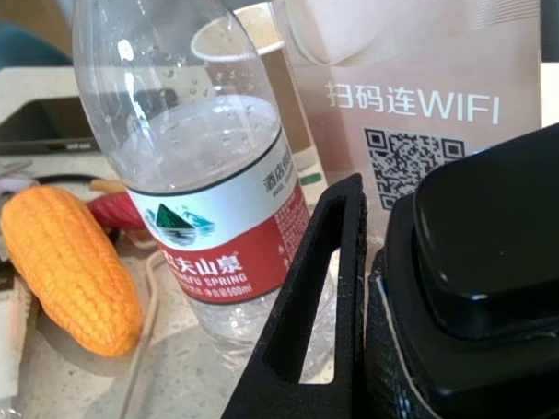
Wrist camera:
The spot at pixel (31,284) is more remote from the camera than the spot at pixel (292,229) by 106 millimetres.
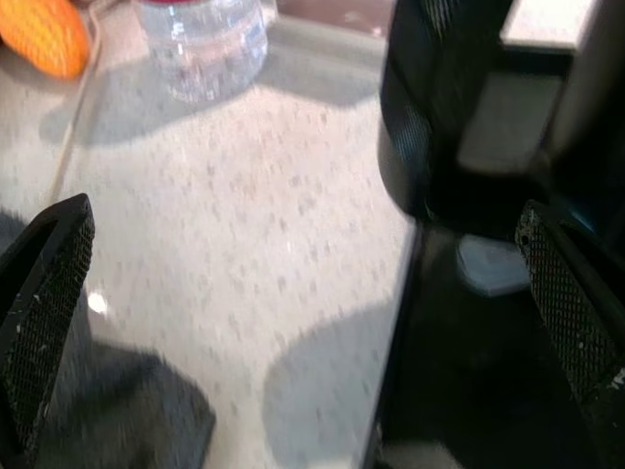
The spot at pixel (474,400) is more remote from the camera than the spot at pixel (404,44) by 75 millimetres.
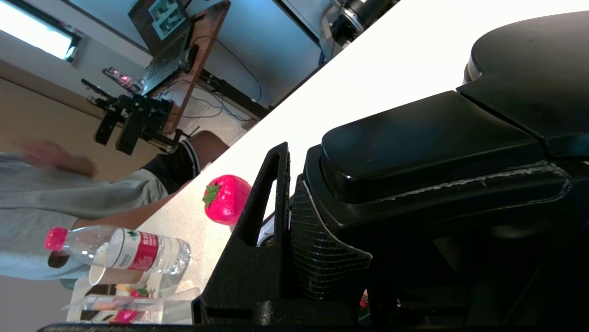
The spot at pixel (196,55) is more remote from the camera than the spot at pixel (340,107) by 648 millimetres.
